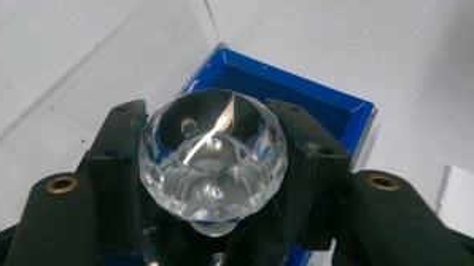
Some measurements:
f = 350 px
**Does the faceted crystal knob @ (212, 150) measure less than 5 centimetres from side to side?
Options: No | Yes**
Yes

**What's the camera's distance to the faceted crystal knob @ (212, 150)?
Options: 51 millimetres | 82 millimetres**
82 millimetres

